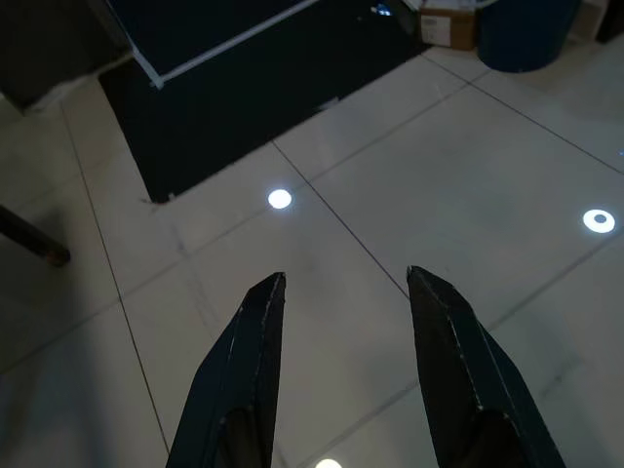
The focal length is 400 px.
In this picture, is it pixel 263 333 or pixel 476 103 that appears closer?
pixel 263 333

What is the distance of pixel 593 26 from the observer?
1.098m

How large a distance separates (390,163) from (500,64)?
447mm

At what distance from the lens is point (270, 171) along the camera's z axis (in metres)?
1.099

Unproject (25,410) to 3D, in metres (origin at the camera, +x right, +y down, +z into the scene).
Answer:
(-0.631, 0.387, 0.876)

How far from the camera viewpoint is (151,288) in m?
0.970

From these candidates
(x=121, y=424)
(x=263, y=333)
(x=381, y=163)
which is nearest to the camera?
(x=263, y=333)

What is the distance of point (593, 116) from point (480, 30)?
39.5 cm

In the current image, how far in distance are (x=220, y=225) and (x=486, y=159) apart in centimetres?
67.5

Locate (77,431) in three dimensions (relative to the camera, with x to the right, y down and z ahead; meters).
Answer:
(-0.495, 0.411, 0.833)

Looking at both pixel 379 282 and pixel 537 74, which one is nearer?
pixel 379 282

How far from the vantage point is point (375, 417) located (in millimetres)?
720

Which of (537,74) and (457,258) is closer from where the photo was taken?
(457,258)

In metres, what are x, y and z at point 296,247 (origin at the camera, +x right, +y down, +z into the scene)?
(-0.044, 0.032, 0.947)

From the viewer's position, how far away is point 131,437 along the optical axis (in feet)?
2.637

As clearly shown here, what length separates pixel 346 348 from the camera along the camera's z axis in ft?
2.613

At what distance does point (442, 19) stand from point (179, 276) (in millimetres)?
1030

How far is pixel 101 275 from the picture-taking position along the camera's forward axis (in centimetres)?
102.5

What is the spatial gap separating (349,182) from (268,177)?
0.225 m

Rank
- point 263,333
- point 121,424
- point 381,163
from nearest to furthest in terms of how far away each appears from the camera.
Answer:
point 263,333, point 121,424, point 381,163

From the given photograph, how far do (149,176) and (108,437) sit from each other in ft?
2.300

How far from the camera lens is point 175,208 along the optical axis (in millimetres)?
1100

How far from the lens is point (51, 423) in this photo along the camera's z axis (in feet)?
2.794
